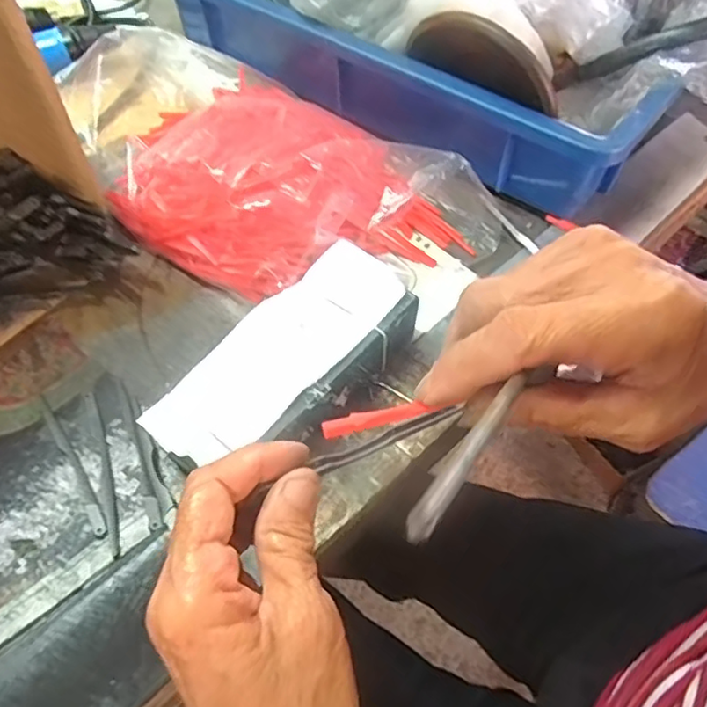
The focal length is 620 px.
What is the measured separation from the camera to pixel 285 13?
45.8 cm

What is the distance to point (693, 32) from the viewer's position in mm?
422

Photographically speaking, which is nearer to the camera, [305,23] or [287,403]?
[287,403]

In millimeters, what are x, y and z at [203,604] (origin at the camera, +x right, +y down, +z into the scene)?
(-43, 72, 177)

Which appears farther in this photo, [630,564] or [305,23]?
[305,23]

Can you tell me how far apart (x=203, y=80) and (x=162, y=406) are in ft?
1.149

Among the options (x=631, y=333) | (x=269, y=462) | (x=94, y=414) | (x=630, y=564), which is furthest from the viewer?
(x=630, y=564)

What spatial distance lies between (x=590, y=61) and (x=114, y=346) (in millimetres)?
386

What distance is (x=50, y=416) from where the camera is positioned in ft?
1.166

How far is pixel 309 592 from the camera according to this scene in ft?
0.624

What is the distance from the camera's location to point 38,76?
0.300m

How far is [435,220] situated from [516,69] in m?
0.111

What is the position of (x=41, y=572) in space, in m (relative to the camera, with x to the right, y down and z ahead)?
(-0.155, 0.109, 0.307)

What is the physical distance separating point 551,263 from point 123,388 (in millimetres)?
267

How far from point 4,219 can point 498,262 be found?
0.308 metres

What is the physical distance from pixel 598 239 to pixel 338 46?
0.315m

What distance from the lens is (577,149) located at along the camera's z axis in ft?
1.230

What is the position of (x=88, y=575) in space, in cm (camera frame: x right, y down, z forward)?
(-13.0, 10.9, 30.4)

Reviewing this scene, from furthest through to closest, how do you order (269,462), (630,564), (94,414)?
(630,564) → (94,414) → (269,462)

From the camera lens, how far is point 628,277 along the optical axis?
18.0 cm

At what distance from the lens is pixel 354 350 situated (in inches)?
13.01

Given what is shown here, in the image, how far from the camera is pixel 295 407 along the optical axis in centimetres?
31.1

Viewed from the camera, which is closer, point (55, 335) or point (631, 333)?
point (631, 333)
